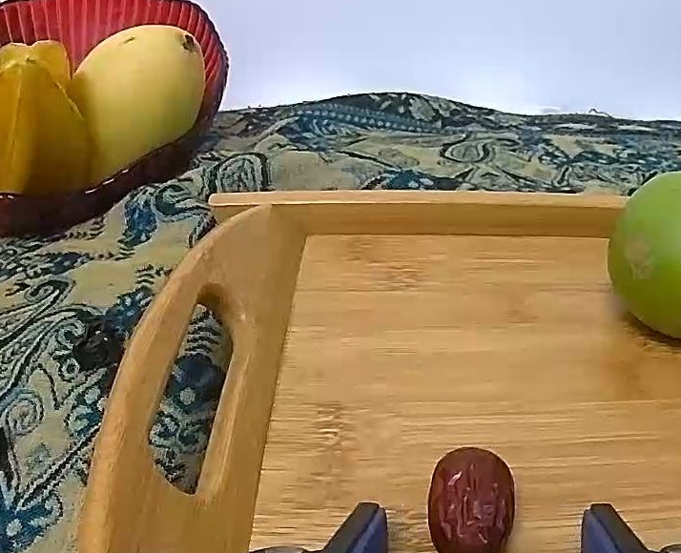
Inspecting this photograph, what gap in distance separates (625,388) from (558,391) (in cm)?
2.3

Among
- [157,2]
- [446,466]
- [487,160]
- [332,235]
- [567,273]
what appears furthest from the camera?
[157,2]

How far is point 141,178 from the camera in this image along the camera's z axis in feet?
1.277

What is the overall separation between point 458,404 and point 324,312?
70 millimetres

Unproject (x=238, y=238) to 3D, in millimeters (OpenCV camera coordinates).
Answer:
(-39, -15, 270)

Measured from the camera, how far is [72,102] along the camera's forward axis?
0.351 m

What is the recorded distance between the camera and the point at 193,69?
394 mm

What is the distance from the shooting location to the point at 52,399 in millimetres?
243

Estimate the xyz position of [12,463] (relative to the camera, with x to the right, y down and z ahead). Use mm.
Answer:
(-114, 59, 219)

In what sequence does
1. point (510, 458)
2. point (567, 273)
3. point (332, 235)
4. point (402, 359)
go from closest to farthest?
point (510, 458) → point (402, 359) → point (567, 273) → point (332, 235)

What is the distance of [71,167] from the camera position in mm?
376

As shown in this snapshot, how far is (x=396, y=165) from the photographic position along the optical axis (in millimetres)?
419

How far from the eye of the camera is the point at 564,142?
0.465 metres

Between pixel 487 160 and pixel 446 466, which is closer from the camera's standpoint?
pixel 446 466

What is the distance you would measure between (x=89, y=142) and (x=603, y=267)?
27.9 centimetres

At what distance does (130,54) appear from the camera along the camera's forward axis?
376 mm

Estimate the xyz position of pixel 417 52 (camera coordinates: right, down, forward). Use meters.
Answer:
(0.062, -0.201, 0.615)

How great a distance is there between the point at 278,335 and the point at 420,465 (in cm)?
7.8

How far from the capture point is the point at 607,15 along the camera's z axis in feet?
1.916

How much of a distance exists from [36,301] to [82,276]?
0.025m

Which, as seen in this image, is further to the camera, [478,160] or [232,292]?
[478,160]

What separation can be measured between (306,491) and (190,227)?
7.04 inches

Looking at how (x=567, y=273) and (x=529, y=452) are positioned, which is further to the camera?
(x=567, y=273)
